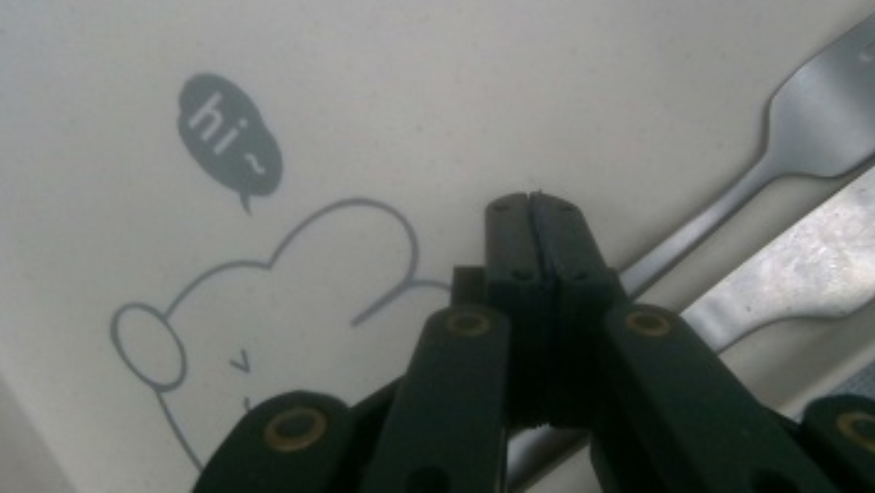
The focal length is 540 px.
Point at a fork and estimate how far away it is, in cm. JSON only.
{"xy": [856, 96], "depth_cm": 11.0}
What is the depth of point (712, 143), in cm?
11.3
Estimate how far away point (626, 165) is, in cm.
11.4
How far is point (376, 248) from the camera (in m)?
0.118
